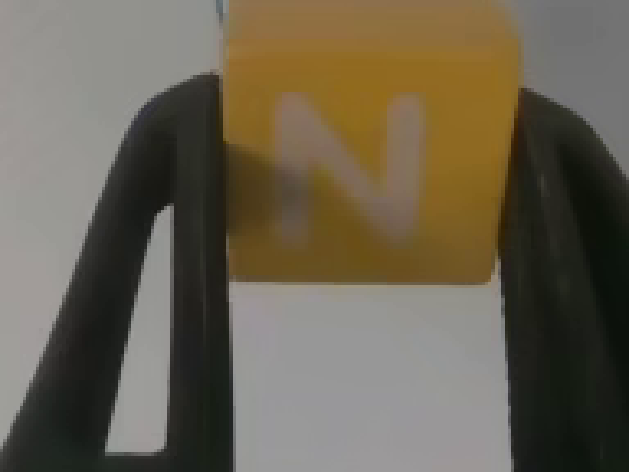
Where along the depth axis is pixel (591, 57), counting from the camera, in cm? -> Estimated at 19.6 cm.
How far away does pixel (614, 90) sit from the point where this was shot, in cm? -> About 19.9 cm.
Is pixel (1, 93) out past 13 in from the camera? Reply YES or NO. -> NO
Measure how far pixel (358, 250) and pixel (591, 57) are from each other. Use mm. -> I get 95 mm.
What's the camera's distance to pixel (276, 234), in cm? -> The camera is 11.9 cm from pixel (276, 234).
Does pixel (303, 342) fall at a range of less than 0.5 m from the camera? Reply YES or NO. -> YES
